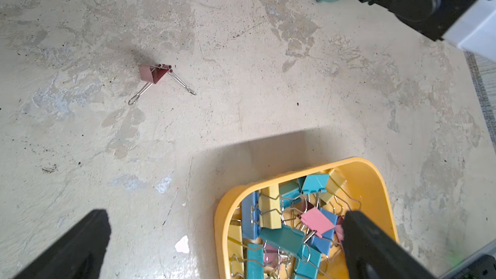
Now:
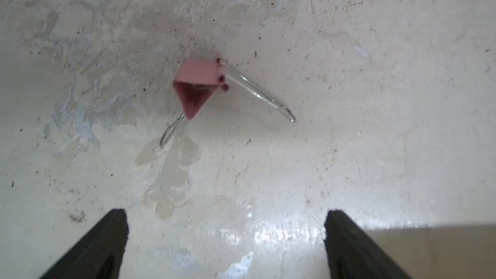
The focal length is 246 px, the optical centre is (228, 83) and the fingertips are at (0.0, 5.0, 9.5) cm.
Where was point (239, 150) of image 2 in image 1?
[167, 114]
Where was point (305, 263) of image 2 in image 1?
[201, 169]
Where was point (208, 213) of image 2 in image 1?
[149, 151]
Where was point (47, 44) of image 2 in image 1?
[35, 50]
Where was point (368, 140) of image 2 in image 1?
[225, 106]
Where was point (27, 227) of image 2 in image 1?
out of view
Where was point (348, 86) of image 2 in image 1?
[216, 82]
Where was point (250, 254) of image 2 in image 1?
[173, 170]
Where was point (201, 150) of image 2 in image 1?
[146, 115]
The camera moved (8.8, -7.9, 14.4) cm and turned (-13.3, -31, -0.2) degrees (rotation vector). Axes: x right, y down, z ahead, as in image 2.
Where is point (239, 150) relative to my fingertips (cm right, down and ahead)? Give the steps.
In image 1: (167, 114)
Lens distortion: small
Corrected for the turn = (167, 114) rotated by (13.3, 31, 0.2) degrees = (304, 55)
Shift in y = 55 - 150 = -95 px
Pixels from centre = 55 - 83 = -28 px
Depth = (focal length × move down - pixels from centre × move ahead) / shift = (246 × (-7.9) - (-28) × 14.4) / (-95) = (-1943.4 - (-403.2)) / (-95) = -1540.2 / (-95) = 16.2 cm
Right of the camera ≈ 0.7 cm
Down from the camera ≈ 4.2 cm
From the fingertips = (right, down, depth) - fingertips = (0.7, 4.2, 16.2) - (0.0, 5.0, 9.5) = (0.7, -0.8, 6.7) cm
Is that point where the fingertips would close? no
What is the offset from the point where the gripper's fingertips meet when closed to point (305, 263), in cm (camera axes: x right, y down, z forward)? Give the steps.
In image 1: (201, 169)
Lens distortion: small
Corrected for the turn = (201, 169) rotated by (13.3, 31, 0.2) degrees = (339, 112)
Shift in y = 112 - 263 = -151 px
Pixels from centre = 112 - 83 = 29 px
Depth = (focal length × move down - pixels from centre × move ahead) / shift = (246 × (-7.9) - 29 × 14.4) / (-151) = (-1943.4 - 417.6) / (-151) = -2361 / (-151) = 15.6 cm
Right of the camera ≈ 4.9 cm
Down from the camera ≈ 10.8 cm
From the fingertips = (right, down, depth) - fingertips = (4.9, 10.8, 15.6) - (0.0, 5.0, 9.5) = (4.9, 5.8, 6.1) cm
Is that point where the fingertips would close? no
